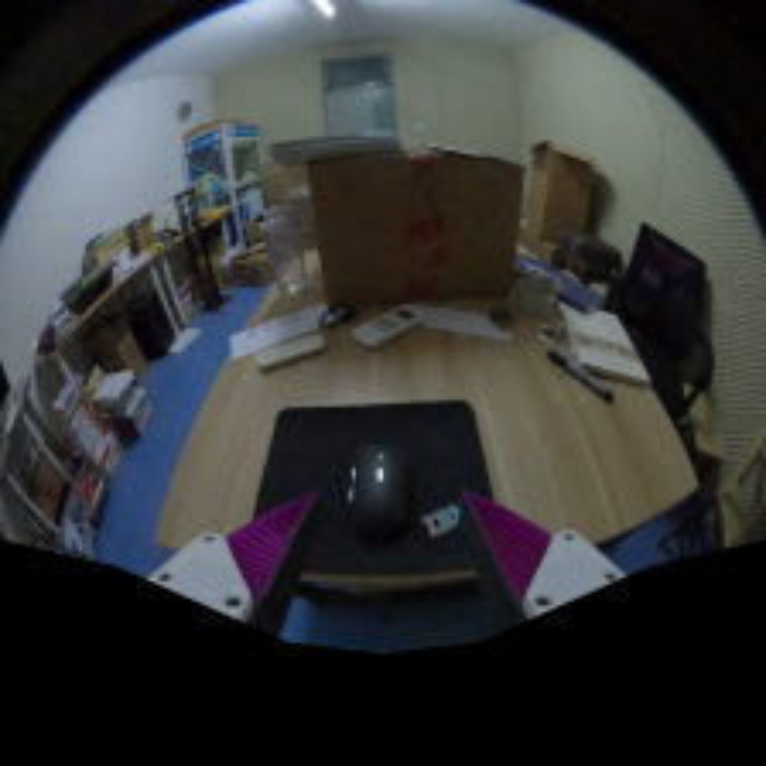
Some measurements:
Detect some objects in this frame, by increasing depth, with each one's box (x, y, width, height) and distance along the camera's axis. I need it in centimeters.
black computer mouse: [349, 445, 61, 95], 26.1 cm
black mouse pad: [256, 400, 236, 174], 34.4 cm
black marker pen: [547, 349, 65, 55], 42.4 cm
open notebook: [561, 304, 89, 82], 45.4 cm
white remote control: [256, 335, 69, 34], 48.7 cm
cardboard box: [308, 150, 215, 158], 49.0 cm
white remote control: [352, 308, 69, 41], 51.4 cm
white paper sheet: [414, 304, 99, 38], 53.7 cm
clear plastic bottle: [260, 205, 48, 93], 54.5 cm
white paper sheet: [229, 304, 99, 55], 56.3 cm
cardboard box: [527, 140, 68, 103], 136.5 cm
cardboard box: [520, 222, 37, 41], 179.3 cm
cardboard box: [233, 246, 41, 41], 232.8 cm
cardboard box: [260, 161, 48, 48], 241.8 cm

